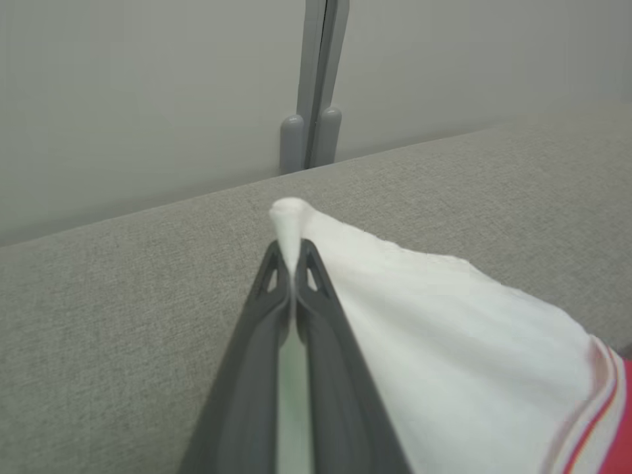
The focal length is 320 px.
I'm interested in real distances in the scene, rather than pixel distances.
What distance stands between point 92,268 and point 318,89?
1.303 feet

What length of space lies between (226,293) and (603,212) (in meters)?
0.276

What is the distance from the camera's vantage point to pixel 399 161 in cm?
26.5

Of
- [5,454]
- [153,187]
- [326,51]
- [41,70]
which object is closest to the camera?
[5,454]

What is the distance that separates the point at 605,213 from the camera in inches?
9.50

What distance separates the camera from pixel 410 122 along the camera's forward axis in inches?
23.21

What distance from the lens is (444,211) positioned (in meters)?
0.224

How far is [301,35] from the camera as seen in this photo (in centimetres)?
39.3

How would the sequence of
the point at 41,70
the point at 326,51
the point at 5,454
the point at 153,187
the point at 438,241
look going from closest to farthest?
the point at 5,454
the point at 438,241
the point at 41,70
the point at 326,51
the point at 153,187

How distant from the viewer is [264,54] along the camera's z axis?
1.292 ft

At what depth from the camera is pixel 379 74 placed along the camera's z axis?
486 millimetres

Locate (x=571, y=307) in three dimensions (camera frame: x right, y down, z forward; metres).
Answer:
(0.142, 0.039, 0.182)

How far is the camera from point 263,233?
198 millimetres

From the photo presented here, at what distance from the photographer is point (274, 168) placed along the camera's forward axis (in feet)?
1.802

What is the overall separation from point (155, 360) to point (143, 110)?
0.364 metres

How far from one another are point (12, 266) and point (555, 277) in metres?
0.314

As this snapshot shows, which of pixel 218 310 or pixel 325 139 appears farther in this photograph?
pixel 325 139

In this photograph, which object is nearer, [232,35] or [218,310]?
[218,310]

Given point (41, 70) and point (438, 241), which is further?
point (41, 70)

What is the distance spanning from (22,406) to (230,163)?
428mm

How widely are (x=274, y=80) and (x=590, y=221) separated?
1.235 ft

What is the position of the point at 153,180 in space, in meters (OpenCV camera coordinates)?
(-0.249, -0.087, 0.478)

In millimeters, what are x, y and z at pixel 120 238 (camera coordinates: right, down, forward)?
(-117, 1, 187)
